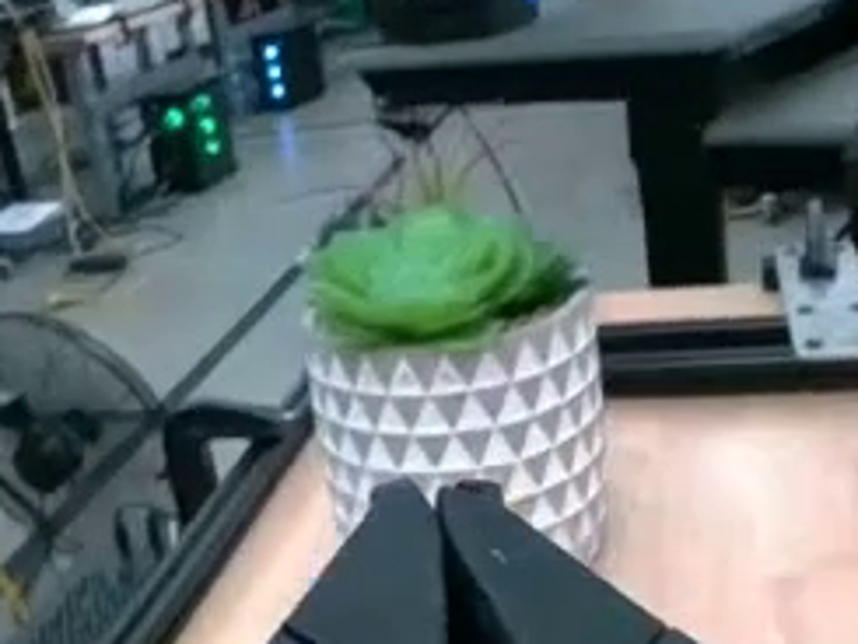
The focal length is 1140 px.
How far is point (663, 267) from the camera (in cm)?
106.3
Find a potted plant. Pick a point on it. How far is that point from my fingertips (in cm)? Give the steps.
Where the fingertips would meet: pixel (422, 521), depth ≈ 11.0 cm
Potted plant: pixel (453, 309), depth ≈ 45.2 cm
Ahead = object depth − fingertip depth = 45.2 − 11.0 = 34.2 cm
Right of the fingertips ≈ 4.4 cm
Down from the fingertips ≈ -2.5 cm
Distance = √(ahead² + right² + down²) = √(34.2² + 4.4² + (-2.5)²) = 34.6 cm
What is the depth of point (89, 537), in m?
1.968
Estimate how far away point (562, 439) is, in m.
0.477
